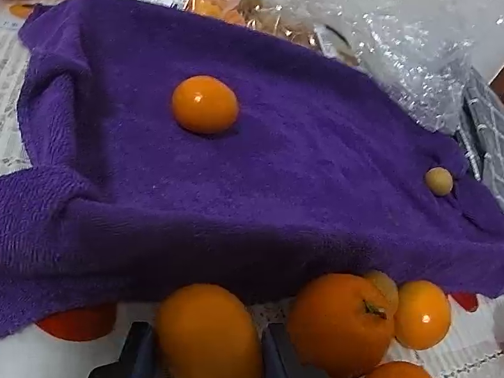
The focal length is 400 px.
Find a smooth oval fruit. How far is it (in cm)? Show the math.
Location: (208, 343)
Edge pixels: (164, 358), (257, 336)
Span in pixels = sqrt((257 - 164)**2 + (358 - 336)**2) = 96 px
Actual span ~ 2.8 cm
Depth = focal length * actual span / span in pixels = 400 * 2.8 / 96 = 11.7 cm
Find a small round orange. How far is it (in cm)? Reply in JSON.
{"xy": [204, 106], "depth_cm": 19.5}
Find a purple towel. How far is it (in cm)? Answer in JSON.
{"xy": [126, 207], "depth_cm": 11.6}
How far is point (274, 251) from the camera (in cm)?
14.0
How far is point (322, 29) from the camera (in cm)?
34.3
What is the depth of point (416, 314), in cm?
16.2
